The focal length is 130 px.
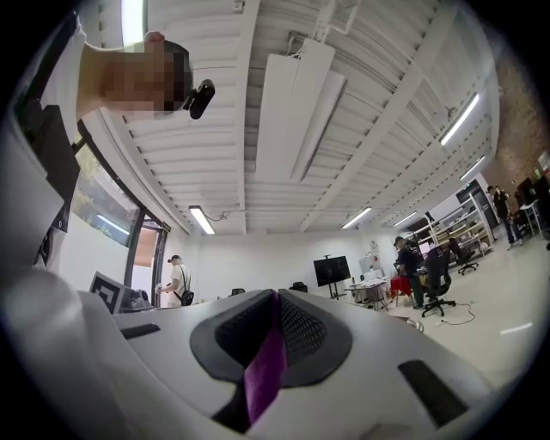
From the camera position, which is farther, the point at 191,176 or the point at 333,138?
the point at 191,176

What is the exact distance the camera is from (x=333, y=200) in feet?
10.277

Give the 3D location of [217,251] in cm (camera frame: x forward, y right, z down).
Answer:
(350.5, -165.4, 87.6)

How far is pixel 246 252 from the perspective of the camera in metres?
3.667

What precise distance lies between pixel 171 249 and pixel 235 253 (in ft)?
5.496

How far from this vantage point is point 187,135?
4.241 ft

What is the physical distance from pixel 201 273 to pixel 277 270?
2.123m

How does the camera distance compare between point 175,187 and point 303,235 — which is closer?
point 175,187

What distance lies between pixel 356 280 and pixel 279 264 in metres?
2.857

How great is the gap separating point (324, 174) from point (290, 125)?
135.0cm

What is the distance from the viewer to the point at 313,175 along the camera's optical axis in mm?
2268

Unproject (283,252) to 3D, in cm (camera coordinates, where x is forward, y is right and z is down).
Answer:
(389.8, 23.6, 95.8)

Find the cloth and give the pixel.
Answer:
(265,374)

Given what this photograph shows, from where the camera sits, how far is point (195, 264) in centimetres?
304.4

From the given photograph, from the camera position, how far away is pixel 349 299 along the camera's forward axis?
135.09 inches

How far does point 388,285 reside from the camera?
2623 mm

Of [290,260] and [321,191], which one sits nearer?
[321,191]

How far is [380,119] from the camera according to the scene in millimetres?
1234
